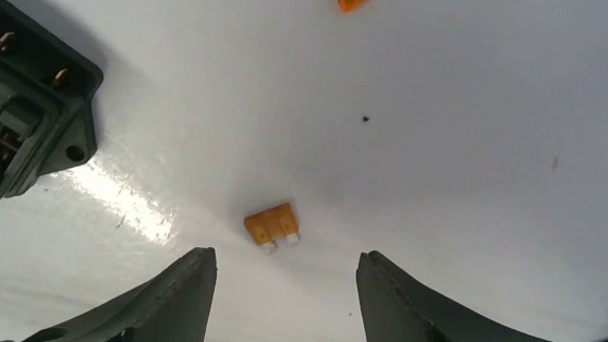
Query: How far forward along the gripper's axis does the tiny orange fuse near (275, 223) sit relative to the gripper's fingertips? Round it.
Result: About 2 cm.
